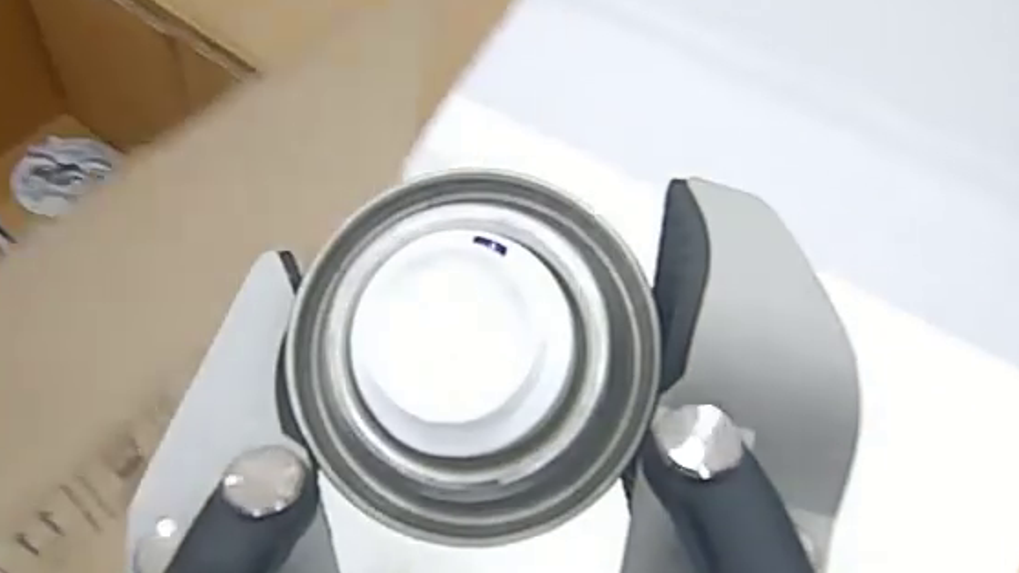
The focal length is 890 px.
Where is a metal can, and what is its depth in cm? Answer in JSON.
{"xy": [474, 337], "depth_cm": 9.1}
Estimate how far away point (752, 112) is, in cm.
159.1
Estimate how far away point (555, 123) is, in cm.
152.5
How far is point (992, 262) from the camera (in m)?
1.427
